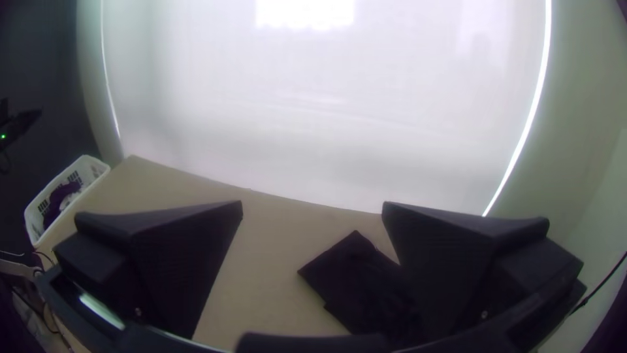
What depth would a depth sensor at the camera report for the spot at (129,101)? Answer: 0.793 m
Distance from the shirt located at (356,282) to the spot at (466,142)? Answer: 0.507 m
Identify whichever of the shirt located at (356,282) and the spot at (450,208) lies farther from the camera. Answer: the spot at (450,208)
Of the two, the spot at (466,142) and the spot at (194,146), which is closest to the camera? Answer: the spot at (466,142)
Need to know the nearer one: the spot at (482,145) or the spot at (174,61). Answer: the spot at (482,145)
